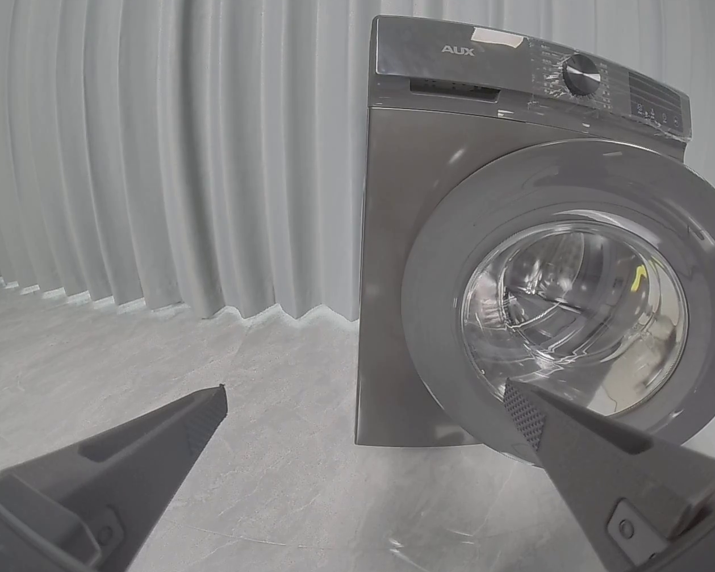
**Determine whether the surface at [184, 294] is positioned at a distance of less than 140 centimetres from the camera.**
yes

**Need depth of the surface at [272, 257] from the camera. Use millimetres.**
about 1023 millimetres

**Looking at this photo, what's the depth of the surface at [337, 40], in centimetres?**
about 66.8 centimetres

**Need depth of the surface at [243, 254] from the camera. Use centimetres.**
about 97.9 centimetres

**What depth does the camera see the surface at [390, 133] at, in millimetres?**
about 345 millimetres

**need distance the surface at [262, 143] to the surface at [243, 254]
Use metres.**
about 0.379 metres

